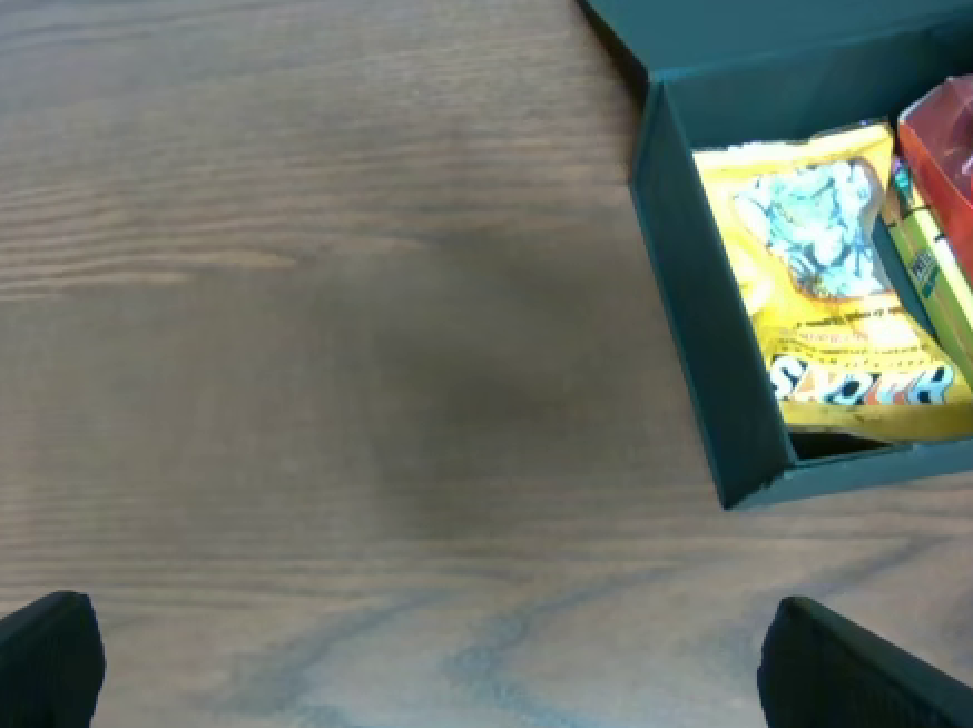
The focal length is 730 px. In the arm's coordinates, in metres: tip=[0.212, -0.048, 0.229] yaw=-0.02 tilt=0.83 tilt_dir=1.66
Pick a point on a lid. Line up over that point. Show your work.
Lid: pixel (689, 23)
Where the gripper would land: (481, 652)
Gap right in the picture: about 0.106 m
Gap up in the picture: about 0.283 m
Picture right, in the arm's axes = (cos(yaw), sin(yaw)) = (cos(-0.02), sin(-0.02)) = (1.000, -0.020)
Picture up, in the arm's axes = (-sin(yaw), cos(yaw)) = (0.020, 1.000)
Move = gap right * picture right + gap up * picture up = 0.106 * (1.000, -0.020) + 0.283 * (0.020, 1.000) = (0.112, 0.281) m
Target = tip + move = (0.212, -0.048) + (0.112, 0.281) = (0.324, 0.233) m
Distance to move = sqrt(0.112^2 + 0.281^2) = 0.302 m
Already lined up (within 0.02 m)? 0.302 >= 0.02, so no
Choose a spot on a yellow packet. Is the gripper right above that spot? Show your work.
Yellow packet: pixel (867, 381)
Where the gripper would land: (481, 652)
Gap right in the picture: about 0.166 m
Gap up in the picture: about 0.108 m
Picture right, in the arm's axes = (cos(yaw), sin(yaw)) = (cos(-0.02), sin(-0.02)) = (1.000, -0.020)
Picture up, in the arm's axes = (-sin(yaw), cos(yaw)) = (0.020, 1.000)
Move = gap right * picture right + gap up * picture up = 0.166 * (1.000, -0.020) + 0.108 * (0.020, 1.000) = (0.168, 0.105) m
Target = tip + move = (0.212, -0.048) + (0.168, 0.105) = (0.380, 0.057) m
Distance to move = sqrt(0.168^2 + 0.105^2) = 0.198 m
Lined up (within 0.02 m)? 0.198 >= 0.02, so no
